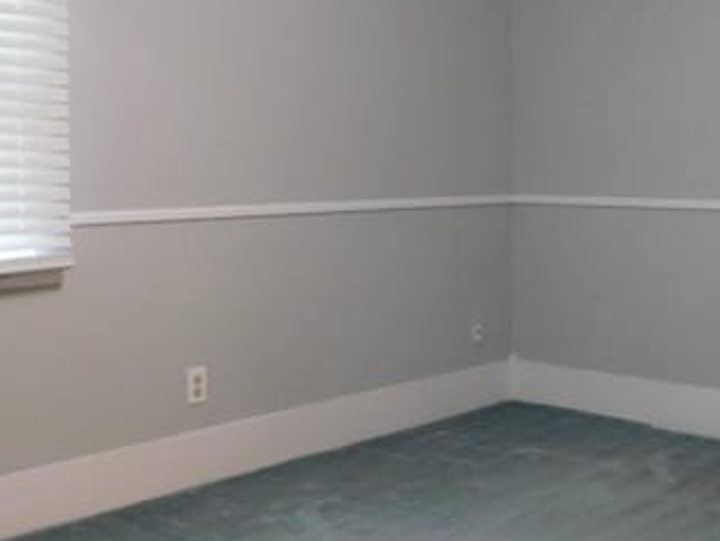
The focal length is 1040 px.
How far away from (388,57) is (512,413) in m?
1.58

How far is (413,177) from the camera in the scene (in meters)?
4.24

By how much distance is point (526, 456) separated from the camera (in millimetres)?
3789

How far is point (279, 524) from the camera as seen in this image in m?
3.19

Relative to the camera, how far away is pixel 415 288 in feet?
14.1

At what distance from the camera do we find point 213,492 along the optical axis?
3520 mm

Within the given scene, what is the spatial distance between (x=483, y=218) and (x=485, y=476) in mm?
1359

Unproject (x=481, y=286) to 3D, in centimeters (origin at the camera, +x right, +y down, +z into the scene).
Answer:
(53, 7, 456)

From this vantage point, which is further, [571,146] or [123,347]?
[571,146]

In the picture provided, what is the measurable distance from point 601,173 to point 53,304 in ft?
7.43

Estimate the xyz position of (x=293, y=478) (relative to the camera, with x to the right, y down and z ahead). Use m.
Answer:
(-0.21, 0.69, 3.62)

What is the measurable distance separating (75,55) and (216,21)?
1.70ft

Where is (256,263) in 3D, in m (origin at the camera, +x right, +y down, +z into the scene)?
(-0.35, -0.03, 3.75)

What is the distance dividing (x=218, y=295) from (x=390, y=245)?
31.9 inches

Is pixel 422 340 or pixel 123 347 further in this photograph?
pixel 422 340

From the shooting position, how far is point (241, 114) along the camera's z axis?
365 cm

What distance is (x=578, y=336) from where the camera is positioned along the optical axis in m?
4.47

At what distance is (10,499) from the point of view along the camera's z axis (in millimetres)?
3207

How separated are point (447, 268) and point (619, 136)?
3.00 feet

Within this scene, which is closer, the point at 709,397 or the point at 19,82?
the point at 19,82

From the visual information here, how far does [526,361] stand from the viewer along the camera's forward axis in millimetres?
4672
